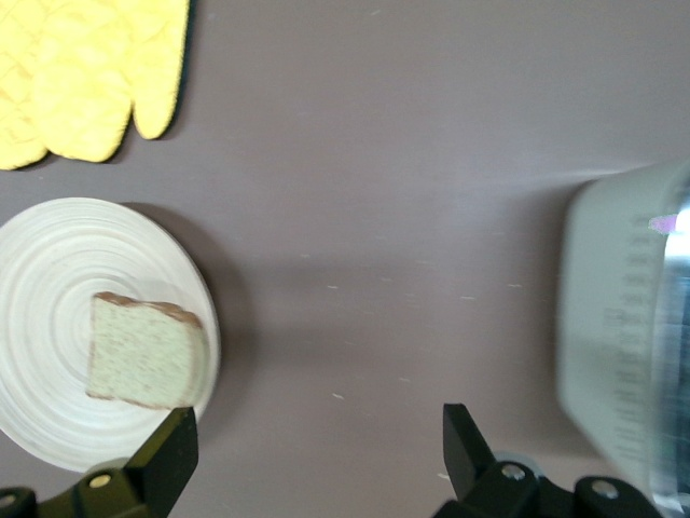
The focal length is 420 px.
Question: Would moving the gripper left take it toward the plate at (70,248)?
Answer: Yes

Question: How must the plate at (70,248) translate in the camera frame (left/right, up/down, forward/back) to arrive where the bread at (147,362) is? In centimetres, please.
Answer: right 9.1, then down 12.2, then back 1.1

